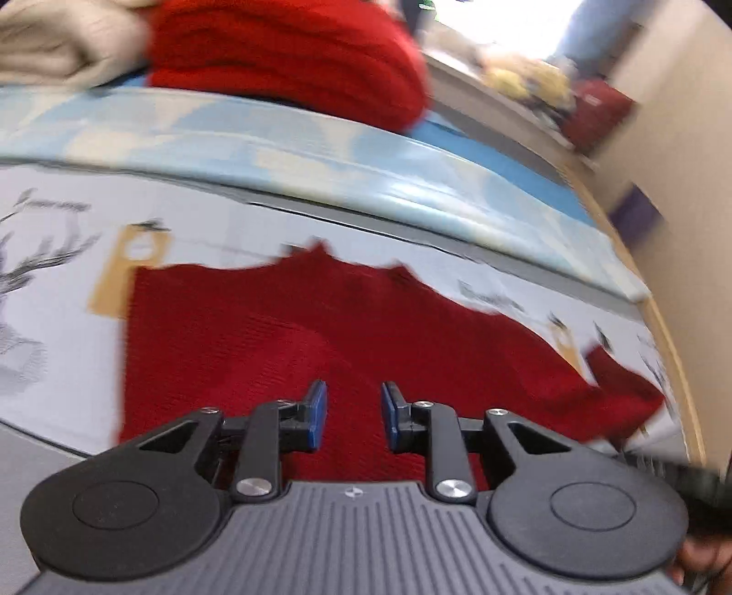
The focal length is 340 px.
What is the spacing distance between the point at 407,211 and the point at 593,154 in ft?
4.08

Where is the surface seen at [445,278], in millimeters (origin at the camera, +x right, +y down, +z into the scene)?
(114, -34, 432)

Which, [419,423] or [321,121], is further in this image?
[321,121]

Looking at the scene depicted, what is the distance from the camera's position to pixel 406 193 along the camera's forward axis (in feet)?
1.64

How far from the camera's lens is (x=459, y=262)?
46.5cm

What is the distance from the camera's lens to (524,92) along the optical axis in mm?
966

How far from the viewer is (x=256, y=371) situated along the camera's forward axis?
260 mm

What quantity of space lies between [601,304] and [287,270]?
66.2 cm

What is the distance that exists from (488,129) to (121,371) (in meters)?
1.12

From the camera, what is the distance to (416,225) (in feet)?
1.58

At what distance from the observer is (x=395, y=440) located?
0.319 feet

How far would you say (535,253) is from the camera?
564mm

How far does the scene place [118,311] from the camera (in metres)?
0.25

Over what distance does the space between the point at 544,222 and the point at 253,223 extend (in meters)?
0.63

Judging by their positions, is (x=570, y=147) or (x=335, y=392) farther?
(x=570, y=147)

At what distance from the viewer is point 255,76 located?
19.82 inches

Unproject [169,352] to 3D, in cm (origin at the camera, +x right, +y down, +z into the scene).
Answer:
(-14.7, 3.7, 23.5)

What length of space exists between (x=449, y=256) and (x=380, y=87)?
13.97 inches

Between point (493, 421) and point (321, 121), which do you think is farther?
point (321, 121)

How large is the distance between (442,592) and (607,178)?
1.60 meters

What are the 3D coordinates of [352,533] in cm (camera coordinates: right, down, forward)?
(-0.1, 3.9, 4.8)

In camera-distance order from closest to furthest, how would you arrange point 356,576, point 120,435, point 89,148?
point 356,576
point 120,435
point 89,148

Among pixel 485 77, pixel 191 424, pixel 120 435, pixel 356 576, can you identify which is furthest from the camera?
pixel 485 77
